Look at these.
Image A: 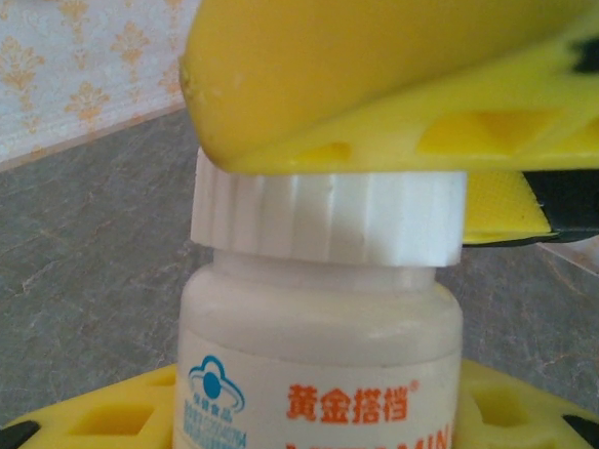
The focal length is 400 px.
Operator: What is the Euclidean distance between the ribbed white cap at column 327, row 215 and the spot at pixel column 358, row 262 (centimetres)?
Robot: 0.7
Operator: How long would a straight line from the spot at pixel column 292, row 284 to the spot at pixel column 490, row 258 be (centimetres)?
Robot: 52.1
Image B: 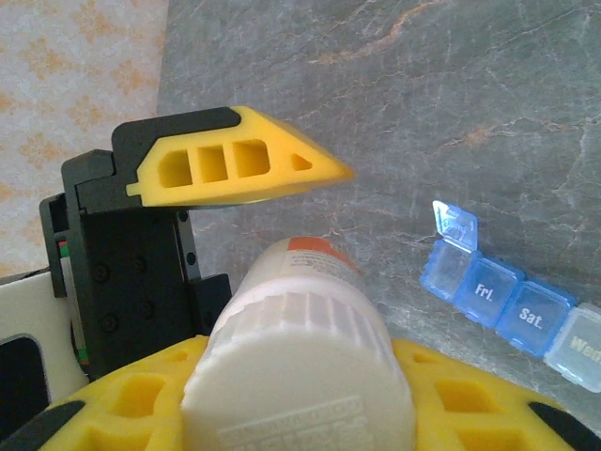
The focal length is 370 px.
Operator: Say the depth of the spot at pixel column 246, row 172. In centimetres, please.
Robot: 10.9
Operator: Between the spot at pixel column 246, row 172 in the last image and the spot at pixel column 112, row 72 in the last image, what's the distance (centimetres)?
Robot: 63.7
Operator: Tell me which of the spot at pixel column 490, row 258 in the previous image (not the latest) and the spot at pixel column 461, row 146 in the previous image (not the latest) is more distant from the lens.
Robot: spot at pixel column 490, row 258 in the previous image (not the latest)
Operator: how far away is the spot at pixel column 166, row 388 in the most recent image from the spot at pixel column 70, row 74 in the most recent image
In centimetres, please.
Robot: 67.0
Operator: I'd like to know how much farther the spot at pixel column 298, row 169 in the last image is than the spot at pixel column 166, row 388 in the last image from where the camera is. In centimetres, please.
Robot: 4.1
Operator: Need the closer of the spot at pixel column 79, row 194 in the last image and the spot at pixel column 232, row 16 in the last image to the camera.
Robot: spot at pixel column 79, row 194 in the last image
